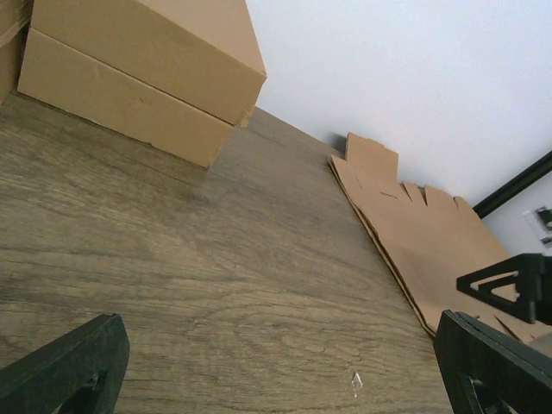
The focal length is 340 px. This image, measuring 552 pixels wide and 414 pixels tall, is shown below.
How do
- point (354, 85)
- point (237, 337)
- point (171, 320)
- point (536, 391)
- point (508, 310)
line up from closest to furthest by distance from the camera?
1. point (536, 391)
2. point (171, 320)
3. point (237, 337)
4. point (508, 310)
5. point (354, 85)

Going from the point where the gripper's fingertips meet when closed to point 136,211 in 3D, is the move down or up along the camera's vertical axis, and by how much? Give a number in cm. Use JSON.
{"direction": "up", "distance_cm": 3.3}

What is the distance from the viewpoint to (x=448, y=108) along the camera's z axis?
68.6cm

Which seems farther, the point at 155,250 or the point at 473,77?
the point at 473,77

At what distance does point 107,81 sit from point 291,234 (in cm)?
24.0

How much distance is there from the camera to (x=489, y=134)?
0.754m

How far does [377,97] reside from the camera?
64.1cm

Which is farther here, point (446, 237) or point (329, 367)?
point (446, 237)

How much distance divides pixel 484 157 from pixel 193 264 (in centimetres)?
78.6

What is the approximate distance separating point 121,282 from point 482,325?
22.4cm

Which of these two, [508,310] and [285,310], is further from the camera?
[508,310]

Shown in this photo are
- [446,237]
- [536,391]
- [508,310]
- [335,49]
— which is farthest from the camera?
[446,237]

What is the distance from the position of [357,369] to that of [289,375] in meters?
0.082

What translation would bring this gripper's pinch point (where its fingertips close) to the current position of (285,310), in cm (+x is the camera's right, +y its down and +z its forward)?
(0.4, 5.7, 21.4)

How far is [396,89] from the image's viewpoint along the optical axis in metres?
0.636

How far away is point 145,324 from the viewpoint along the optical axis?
0.227 meters

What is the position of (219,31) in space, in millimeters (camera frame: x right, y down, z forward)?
(-57, -170, 320)

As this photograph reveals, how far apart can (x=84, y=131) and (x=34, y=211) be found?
0.106m

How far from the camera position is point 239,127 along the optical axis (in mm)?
493

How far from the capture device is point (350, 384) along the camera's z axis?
29.7cm

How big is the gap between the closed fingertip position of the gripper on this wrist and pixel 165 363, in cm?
15.7

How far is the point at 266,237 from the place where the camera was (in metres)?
0.363

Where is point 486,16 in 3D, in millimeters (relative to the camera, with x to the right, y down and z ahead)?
(349, -326, 564)

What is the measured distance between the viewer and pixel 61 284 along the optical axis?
21.2 centimetres

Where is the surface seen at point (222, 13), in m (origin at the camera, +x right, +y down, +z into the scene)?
(-0.062, -0.216, 0.368)

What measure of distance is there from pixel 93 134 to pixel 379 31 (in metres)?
0.473

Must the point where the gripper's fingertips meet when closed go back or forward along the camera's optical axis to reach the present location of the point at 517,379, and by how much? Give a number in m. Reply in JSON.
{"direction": "back", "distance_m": 0.026}
